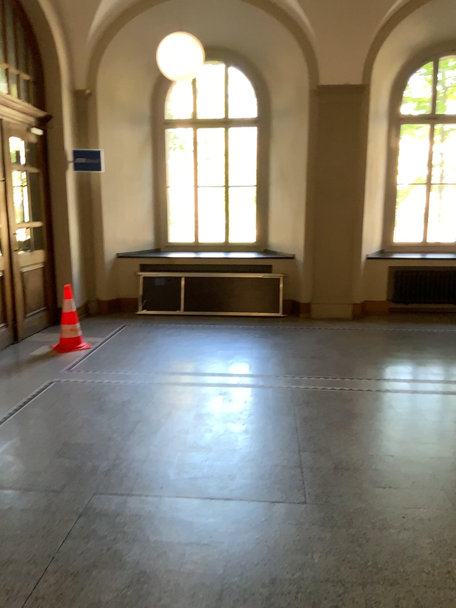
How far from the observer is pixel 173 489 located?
9.55ft

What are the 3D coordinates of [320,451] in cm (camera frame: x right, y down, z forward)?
(62, 103, 337)

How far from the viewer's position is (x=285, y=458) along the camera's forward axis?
3277 millimetres

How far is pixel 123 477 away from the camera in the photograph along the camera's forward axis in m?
3.05

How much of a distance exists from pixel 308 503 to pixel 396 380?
7.61ft

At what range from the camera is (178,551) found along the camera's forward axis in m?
2.39

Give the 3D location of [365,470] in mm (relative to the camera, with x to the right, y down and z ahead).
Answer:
(858, 1069, 3125)

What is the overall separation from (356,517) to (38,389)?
2.98 m

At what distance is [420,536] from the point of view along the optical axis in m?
2.50

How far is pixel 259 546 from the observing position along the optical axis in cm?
243

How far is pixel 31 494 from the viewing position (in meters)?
2.87

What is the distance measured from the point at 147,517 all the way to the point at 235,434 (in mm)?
1094

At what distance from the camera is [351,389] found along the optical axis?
4.51m

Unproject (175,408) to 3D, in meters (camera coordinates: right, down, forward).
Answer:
(-0.41, 0.90, 4.08)

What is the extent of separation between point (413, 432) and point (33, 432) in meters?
2.74

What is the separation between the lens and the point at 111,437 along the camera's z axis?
3.57 m
